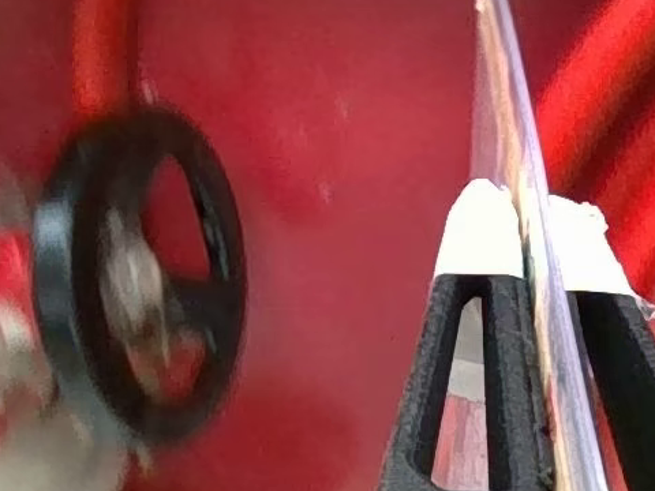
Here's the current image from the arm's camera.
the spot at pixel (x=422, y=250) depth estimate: 0.368 metres
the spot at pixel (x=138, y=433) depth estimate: 0.285 metres
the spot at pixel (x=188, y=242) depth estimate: 0.365 metres
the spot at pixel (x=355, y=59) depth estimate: 0.337 metres
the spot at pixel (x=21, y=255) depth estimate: 0.310 metres
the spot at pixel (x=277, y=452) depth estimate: 0.449 metres
